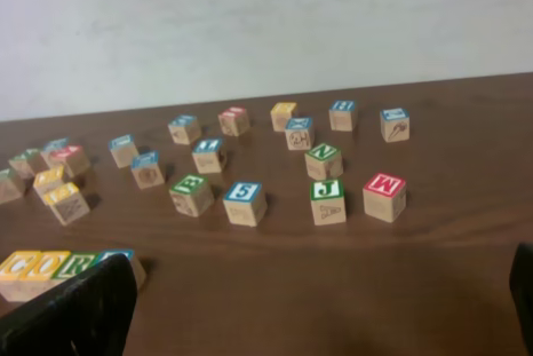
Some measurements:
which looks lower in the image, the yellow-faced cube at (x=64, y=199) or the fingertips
The fingertips.
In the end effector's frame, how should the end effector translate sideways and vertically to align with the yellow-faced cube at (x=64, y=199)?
Left: 27.0 centimetres, then down: 14.3 centimetres.
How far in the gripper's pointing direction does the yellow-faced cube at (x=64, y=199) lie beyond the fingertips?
About 26.3 centimetres.
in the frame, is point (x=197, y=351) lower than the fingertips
Yes.
